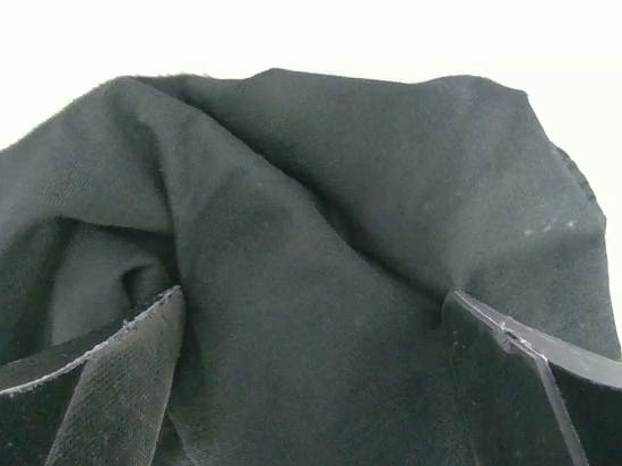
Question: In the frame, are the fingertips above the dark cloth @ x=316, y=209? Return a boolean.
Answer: False

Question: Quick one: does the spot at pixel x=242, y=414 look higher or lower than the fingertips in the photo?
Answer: Lower

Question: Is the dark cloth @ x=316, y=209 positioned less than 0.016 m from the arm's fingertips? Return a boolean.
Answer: False

